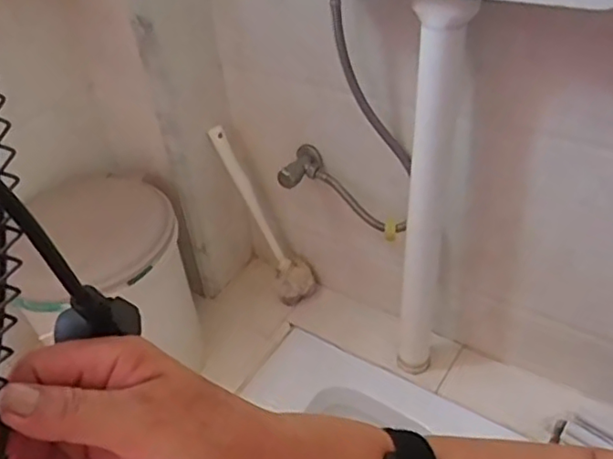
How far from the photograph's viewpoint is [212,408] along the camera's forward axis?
0.247m

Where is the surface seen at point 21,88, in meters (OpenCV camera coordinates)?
(-0.510, -0.252, 1.048)

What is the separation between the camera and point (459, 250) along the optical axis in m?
0.887

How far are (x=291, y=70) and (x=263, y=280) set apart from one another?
17.83 inches

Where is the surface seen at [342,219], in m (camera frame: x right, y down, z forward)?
(0.061, -0.016, 1.018)

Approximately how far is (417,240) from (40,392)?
727 mm

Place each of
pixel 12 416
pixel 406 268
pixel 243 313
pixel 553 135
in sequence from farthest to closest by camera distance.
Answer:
pixel 243 313 > pixel 406 268 > pixel 553 135 > pixel 12 416

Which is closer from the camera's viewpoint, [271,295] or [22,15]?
[22,15]

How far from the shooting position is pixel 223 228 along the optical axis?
1100mm

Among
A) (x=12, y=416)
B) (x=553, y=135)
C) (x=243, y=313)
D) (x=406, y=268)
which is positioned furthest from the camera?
(x=243, y=313)

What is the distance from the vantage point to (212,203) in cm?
106.1

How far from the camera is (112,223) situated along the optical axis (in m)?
0.920

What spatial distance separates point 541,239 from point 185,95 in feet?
2.031

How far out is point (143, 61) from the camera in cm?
85.2

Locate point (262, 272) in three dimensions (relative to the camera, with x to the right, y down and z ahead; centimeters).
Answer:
(-8.8, 8.6, 118.2)

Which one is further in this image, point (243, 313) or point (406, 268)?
point (243, 313)

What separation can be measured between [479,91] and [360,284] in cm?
46.0

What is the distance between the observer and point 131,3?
2.596 feet

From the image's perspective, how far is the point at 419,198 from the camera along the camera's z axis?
853mm

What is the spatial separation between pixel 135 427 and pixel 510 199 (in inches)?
26.33

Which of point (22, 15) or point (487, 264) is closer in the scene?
point (487, 264)

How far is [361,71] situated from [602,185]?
0.341 meters

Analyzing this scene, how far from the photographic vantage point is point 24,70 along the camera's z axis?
3.379 ft
